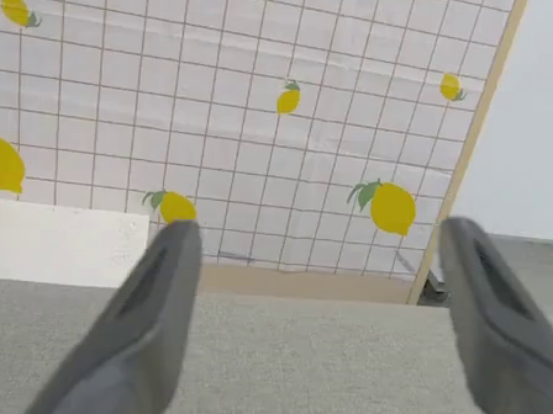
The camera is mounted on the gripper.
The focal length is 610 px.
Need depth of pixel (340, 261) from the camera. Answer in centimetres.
100.9
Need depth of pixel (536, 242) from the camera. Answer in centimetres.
131.6
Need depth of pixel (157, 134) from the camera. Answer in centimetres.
85.9
